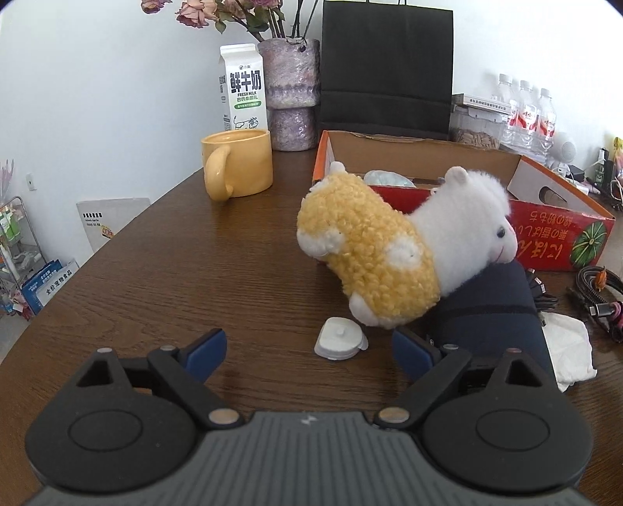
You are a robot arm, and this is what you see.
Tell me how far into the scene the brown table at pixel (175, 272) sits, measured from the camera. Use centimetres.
23.6 centimetres

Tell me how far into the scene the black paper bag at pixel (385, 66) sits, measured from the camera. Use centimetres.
44.5 centimetres

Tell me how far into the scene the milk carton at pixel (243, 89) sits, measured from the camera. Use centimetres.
45.6 centimetres

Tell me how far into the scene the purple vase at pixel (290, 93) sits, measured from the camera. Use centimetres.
49.1 centimetres

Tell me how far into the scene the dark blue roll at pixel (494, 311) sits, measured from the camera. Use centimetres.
13.7 centimetres

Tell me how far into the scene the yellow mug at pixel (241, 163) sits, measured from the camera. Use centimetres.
34.3 centimetres

